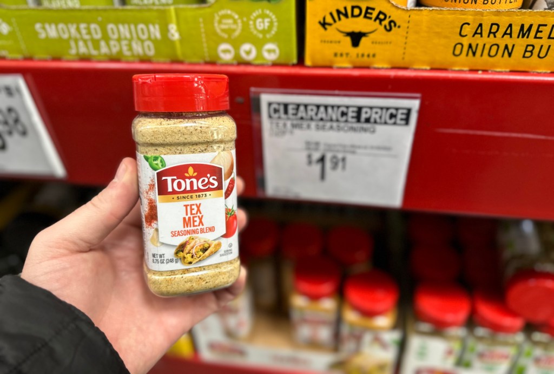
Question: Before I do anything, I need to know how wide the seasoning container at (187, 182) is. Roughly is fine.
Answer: About 7 centimetres.

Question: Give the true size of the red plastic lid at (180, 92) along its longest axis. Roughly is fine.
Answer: About 7 centimetres.

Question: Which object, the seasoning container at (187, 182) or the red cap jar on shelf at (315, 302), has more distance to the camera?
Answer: The red cap jar on shelf.

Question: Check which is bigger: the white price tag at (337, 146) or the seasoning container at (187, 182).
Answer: The seasoning container.

